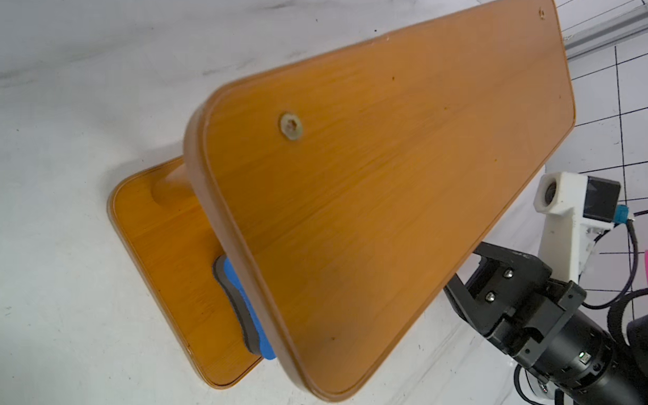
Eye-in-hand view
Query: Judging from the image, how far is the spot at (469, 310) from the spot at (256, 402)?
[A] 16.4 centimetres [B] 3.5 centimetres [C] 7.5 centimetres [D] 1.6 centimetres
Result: A
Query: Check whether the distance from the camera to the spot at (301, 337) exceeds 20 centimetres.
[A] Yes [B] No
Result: B
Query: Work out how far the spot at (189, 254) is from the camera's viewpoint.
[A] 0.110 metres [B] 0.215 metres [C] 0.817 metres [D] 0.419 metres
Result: B
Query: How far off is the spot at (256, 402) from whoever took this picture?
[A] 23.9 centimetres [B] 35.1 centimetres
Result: A
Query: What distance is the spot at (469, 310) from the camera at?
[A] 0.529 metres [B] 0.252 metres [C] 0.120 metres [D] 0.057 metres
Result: B
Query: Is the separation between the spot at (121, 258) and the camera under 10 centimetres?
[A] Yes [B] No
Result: B
